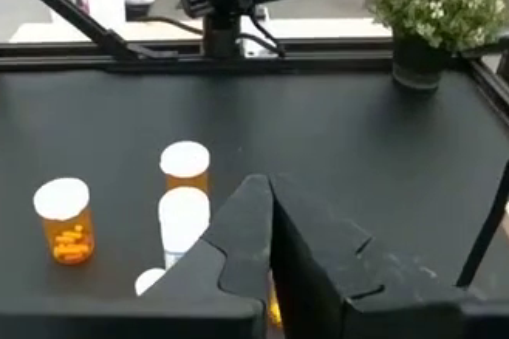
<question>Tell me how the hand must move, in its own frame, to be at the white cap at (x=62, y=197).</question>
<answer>Left by 14.4 cm, then down by 16.7 cm, then forward by 27.9 cm.</answer>
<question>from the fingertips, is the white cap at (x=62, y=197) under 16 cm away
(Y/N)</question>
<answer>N.</answer>
